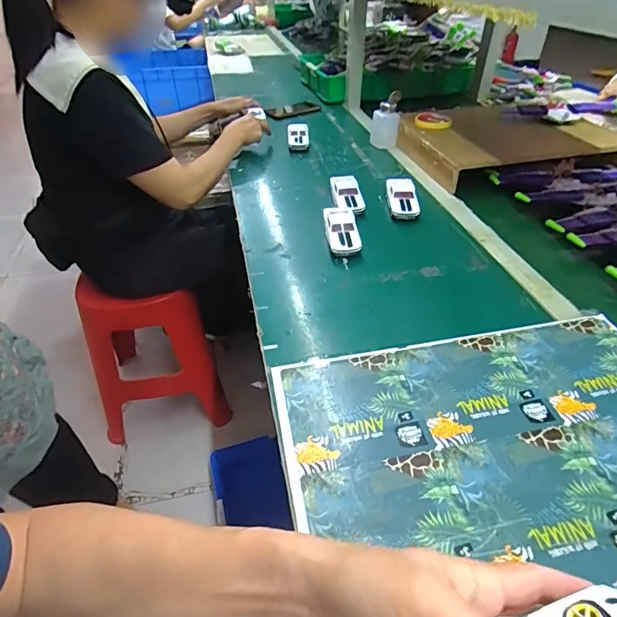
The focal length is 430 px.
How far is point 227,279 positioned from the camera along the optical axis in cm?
122.7

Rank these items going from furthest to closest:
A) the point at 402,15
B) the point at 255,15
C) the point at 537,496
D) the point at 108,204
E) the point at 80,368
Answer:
the point at 255,15 > the point at 402,15 > the point at 80,368 > the point at 108,204 > the point at 537,496

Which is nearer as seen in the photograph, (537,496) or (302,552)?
(302,552)

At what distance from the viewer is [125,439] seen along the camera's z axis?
1338 millimetres

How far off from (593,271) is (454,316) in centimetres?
30.2

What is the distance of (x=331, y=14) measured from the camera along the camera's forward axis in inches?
87.81

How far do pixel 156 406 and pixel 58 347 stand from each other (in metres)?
0.729

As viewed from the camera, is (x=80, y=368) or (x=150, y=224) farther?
(x=80, y=368)

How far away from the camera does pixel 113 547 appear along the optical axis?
0.962 ft

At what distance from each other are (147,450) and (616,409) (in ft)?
4.232

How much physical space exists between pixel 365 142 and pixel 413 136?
0.499ft

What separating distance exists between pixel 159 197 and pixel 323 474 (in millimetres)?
721

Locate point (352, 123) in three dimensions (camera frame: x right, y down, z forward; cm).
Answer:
(12.7, -53.7, 124.7)

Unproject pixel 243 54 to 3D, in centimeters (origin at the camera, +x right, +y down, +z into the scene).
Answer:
(-29.2, -114.1, 193.1)

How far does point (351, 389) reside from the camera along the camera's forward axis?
1.656 feet

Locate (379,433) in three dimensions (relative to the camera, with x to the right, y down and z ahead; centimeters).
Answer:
(7.6, 13.4, 45.9)

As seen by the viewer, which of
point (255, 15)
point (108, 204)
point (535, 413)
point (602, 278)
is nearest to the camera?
point (535, 413)

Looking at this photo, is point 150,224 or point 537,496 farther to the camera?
point 150,224

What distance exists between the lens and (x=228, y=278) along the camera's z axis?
1224 mm

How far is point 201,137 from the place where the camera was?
5.546 ft

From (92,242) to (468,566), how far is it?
104.4 centimetres

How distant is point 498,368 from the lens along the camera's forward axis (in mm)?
520

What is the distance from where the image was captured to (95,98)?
75.0 cm
